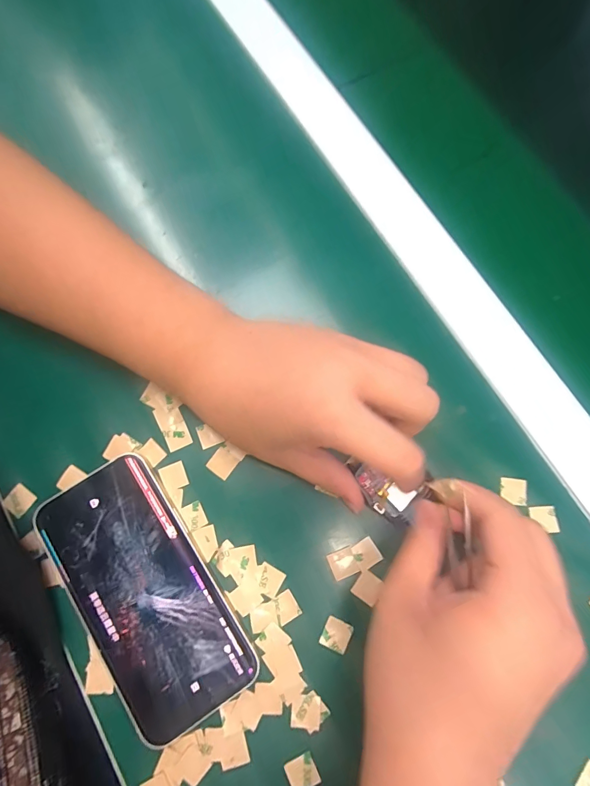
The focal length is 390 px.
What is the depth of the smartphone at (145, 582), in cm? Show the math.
Opposite edges: (81, 480), (212, 714)
True span across the view: about 15.1 cm
Span in the image = sqrt((212 - 81)^2 + (714 - 480)^2) = 268 px
Distance from the camera = focal length * true span / span in the image = 390 * 15.1 / 268 = 22.0 cm
